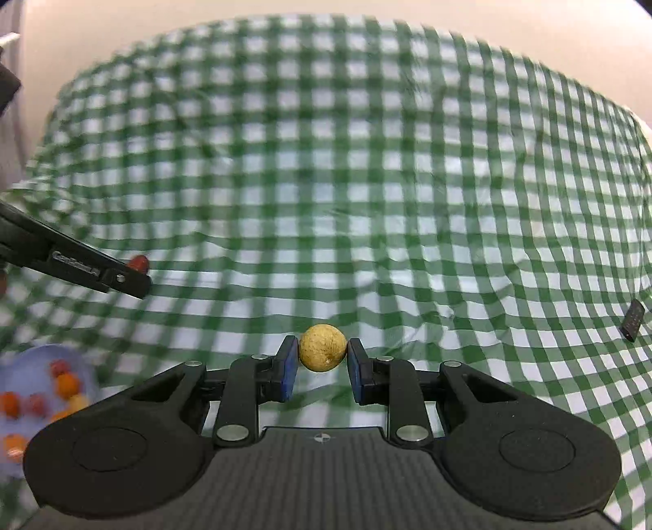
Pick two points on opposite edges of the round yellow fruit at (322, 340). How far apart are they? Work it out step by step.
Actual size ≈ 2.2 cm
Edges: (321, 371), (323, 324)
Size in the image = √((323 − 321)² + (371 − 324)²) = 47 px
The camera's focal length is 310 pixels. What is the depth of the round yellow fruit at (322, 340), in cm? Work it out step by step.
Depth = focal length × actual size / size in the image = 310 × 2.2 / 47 = 14.5 cm
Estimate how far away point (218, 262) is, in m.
0.493
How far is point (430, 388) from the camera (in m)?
0.089
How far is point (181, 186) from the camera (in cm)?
51.3
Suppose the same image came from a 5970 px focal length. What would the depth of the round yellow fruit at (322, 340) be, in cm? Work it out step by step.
Depth = focal length × actual size / size in the image = 5970 × 2.2 / 47 = 279.4 cm
